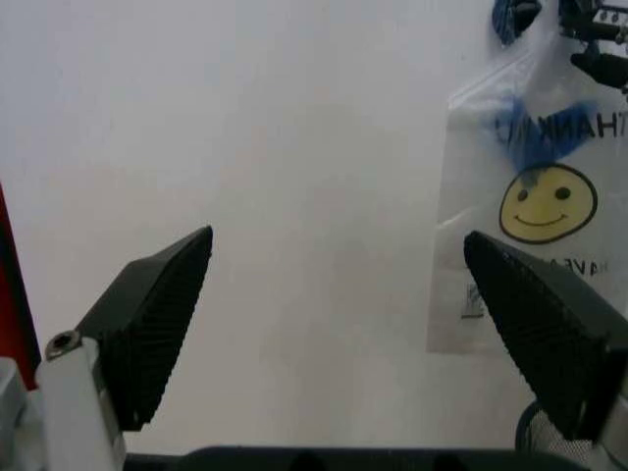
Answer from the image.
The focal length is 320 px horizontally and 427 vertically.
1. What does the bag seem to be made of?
It seems to be made of thin, clear plastic.
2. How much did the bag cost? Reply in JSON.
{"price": null, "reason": "The photo can't show what the bag cost."}
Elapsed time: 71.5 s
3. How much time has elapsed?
The elapsed time is 71.5 s.
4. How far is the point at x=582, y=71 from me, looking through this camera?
0.400 m.
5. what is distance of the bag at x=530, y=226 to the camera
0.446 m.
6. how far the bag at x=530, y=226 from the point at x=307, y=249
0.315 m.
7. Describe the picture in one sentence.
A gripper's two dark ridged fingers reach over a pale surface, with a clear smiley-face bag holding something blue on the right.
